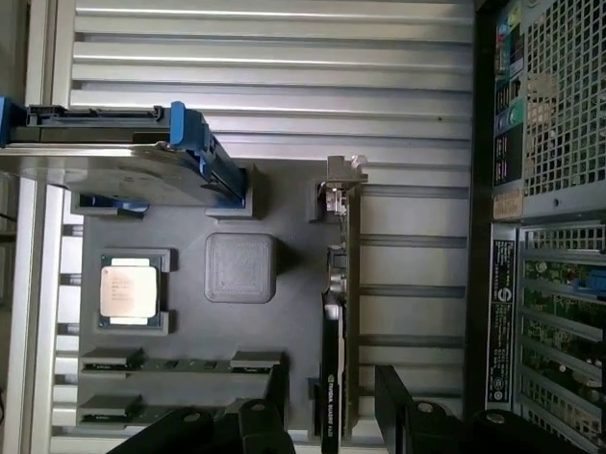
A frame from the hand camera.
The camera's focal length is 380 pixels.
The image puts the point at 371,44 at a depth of 307 mm.
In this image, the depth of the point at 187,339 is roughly 288 mm.
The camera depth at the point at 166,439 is 84 mm.
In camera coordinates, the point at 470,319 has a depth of 278 mm.
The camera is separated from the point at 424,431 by 90 mm.
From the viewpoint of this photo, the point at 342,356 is 216 mm away.
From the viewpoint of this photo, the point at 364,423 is 291 mm away.
